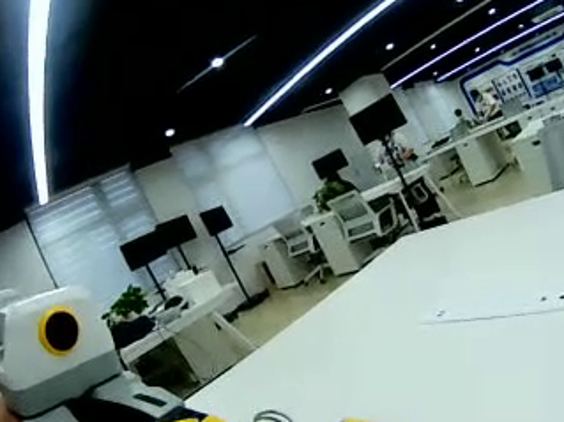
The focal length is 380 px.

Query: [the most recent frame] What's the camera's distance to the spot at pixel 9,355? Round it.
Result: 15 cm.
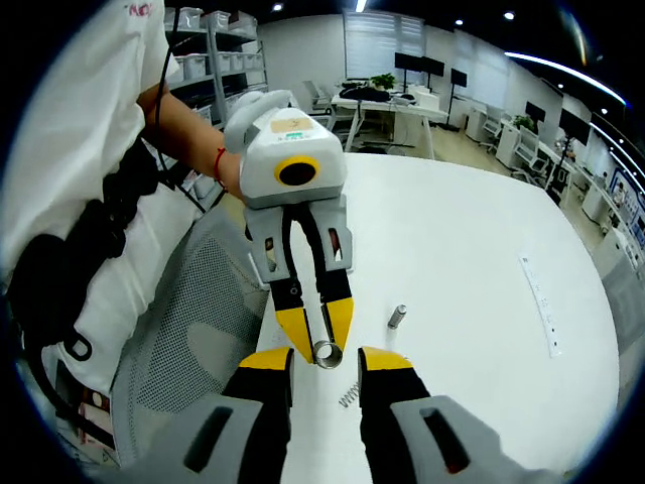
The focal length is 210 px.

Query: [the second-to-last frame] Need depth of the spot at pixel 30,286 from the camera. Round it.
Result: 378 cm.
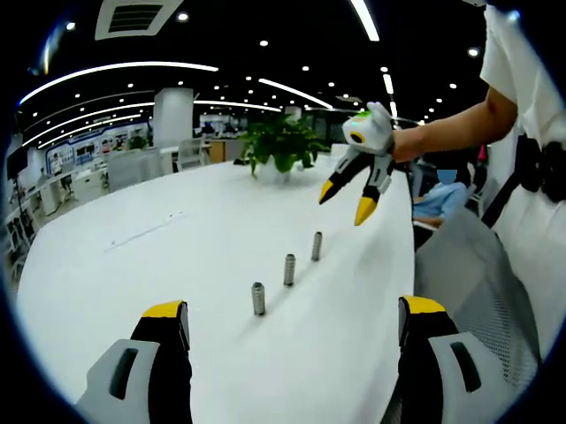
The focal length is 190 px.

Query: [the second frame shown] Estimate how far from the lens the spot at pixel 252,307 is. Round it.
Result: 35 cm.
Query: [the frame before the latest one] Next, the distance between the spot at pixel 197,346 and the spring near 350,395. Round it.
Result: 23 cm.
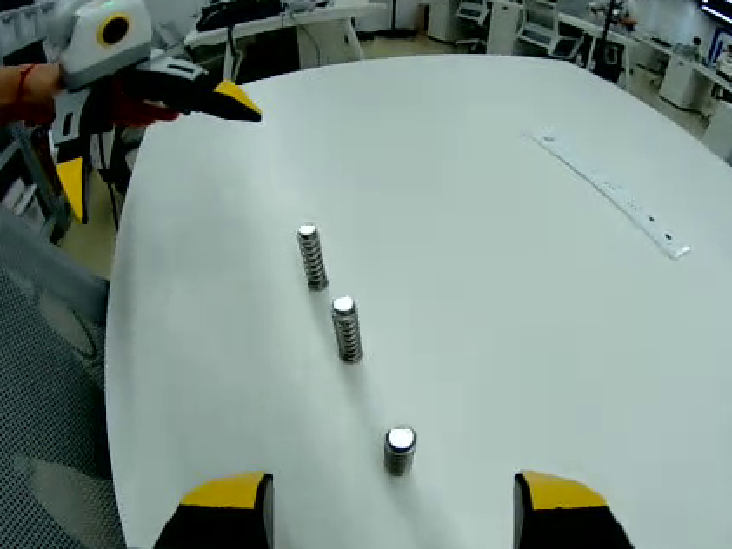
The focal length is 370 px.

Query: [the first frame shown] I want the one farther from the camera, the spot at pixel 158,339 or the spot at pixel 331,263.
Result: The spot at pixel 331,263.
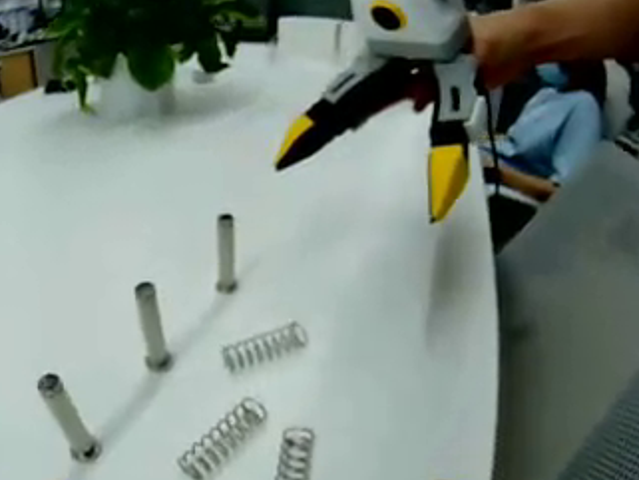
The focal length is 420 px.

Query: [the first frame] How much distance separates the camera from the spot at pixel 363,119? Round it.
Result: 373 cm.
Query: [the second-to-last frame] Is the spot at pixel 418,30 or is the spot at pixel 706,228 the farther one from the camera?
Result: The spot at pixel 418,30.
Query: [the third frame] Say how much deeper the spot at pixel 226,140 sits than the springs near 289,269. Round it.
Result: 382 cm.
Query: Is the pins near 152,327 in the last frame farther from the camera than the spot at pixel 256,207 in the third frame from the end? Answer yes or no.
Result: No.
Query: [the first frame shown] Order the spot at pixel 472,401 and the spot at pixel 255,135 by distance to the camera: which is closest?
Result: The spot at pixel 472,401.
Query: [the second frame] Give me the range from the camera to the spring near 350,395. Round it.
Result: 24 cm.
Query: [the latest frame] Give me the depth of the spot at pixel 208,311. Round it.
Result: 28 cm.
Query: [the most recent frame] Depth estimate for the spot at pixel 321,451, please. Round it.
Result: 20 cm.
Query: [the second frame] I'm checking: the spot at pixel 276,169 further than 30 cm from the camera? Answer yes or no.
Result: No.
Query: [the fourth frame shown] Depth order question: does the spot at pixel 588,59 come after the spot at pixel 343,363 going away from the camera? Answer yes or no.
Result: Yes.
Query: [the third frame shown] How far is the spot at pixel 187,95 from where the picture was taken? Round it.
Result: 415 cm.
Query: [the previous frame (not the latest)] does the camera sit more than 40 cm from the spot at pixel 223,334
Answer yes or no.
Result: No.
